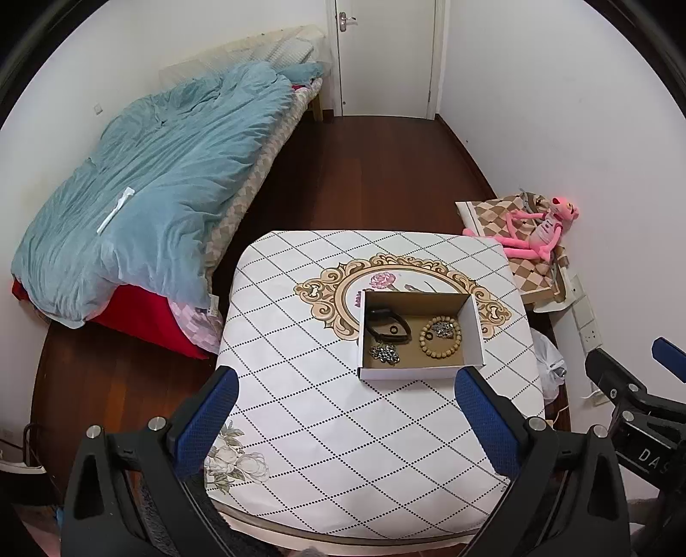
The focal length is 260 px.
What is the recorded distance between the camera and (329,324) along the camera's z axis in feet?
1.474

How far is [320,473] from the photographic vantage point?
12.43 inches

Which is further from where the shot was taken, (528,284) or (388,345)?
(528,284)

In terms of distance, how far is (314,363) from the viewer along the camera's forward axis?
16.25 inches

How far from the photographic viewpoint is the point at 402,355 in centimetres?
41.2

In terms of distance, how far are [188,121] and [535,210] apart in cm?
165.5

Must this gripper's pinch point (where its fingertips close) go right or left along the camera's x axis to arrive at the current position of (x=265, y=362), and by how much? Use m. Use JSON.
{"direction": "left", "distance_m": 0.131}

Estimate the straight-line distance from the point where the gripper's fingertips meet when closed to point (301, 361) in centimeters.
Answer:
30.4

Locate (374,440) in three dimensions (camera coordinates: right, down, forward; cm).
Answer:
(4.5, 22.0, 34.1)

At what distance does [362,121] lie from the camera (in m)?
1.982

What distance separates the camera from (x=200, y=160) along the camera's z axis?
56.0cm

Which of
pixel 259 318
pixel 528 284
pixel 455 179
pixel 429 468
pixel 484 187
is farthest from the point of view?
pixel 455 179

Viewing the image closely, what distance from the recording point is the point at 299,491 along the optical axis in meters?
0.299

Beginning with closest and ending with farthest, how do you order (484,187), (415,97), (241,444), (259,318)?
1. (241,444)
2. (259,318)
3. (484,187)
4. (415,97)

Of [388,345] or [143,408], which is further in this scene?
[143,408]

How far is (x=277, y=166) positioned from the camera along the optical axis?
1569 mm

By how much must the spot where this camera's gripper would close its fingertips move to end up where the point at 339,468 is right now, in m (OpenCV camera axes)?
(-0.007, 0.222, 0.189)

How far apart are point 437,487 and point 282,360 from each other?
322mm

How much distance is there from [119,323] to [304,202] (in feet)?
3.457

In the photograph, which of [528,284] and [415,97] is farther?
[415,97]

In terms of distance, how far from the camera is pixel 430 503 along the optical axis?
278mm

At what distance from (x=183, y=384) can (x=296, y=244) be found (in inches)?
29.38

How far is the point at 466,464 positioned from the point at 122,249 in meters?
0.717

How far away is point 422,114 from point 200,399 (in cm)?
265.5

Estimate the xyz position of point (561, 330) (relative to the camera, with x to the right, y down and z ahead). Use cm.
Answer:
(80.4, 14.8, 72.0)

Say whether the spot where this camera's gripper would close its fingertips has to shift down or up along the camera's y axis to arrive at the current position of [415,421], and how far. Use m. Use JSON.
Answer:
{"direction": "down", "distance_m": 0.163}

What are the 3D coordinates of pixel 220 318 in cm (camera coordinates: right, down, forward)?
(-30.1, 6.6, 59.1)
